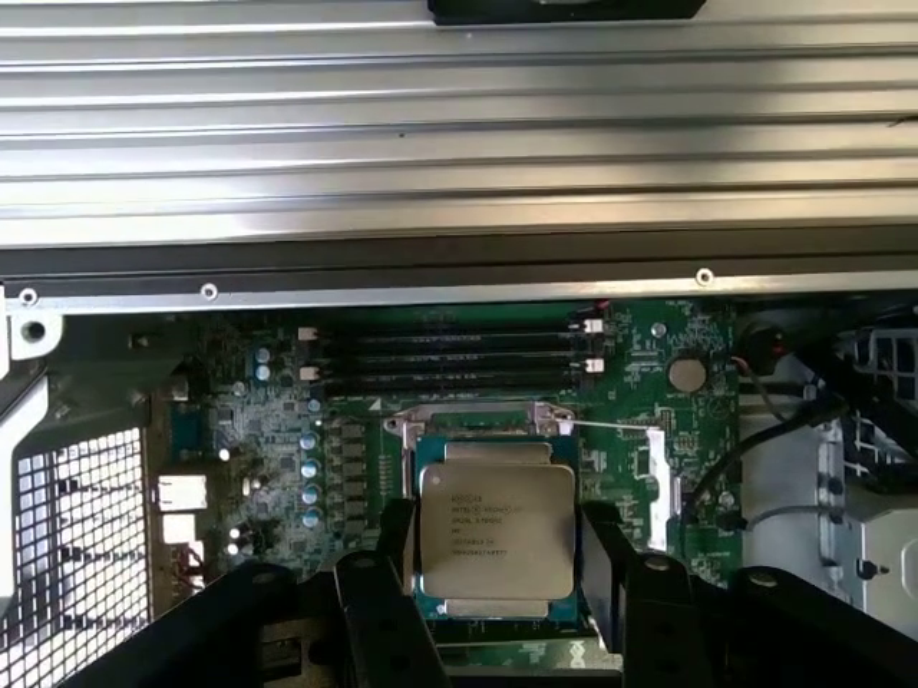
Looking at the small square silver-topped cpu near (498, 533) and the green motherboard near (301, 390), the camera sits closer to the small square silver-topped cpu.
